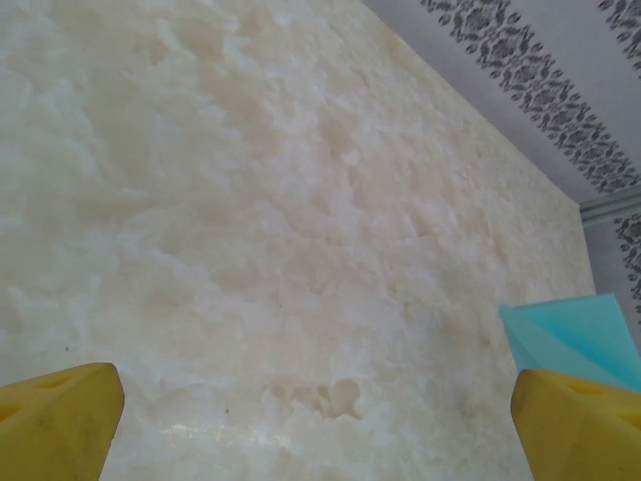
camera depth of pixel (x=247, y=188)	10.9 inches
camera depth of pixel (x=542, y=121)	24.0 inches
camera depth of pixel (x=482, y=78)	21.6 inches
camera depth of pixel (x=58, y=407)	2.9 inches
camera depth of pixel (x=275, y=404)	9.6 inches
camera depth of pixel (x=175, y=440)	8.0 inches
